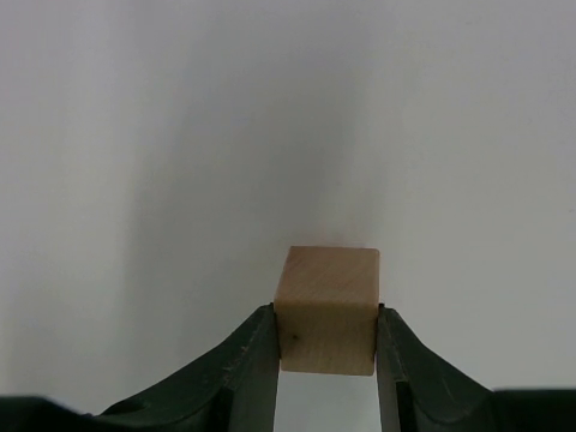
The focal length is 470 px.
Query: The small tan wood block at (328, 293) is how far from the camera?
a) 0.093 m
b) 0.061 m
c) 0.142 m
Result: c) 0.142 m
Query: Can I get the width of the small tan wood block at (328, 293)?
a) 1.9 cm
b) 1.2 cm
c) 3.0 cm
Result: c) 3.0 cm
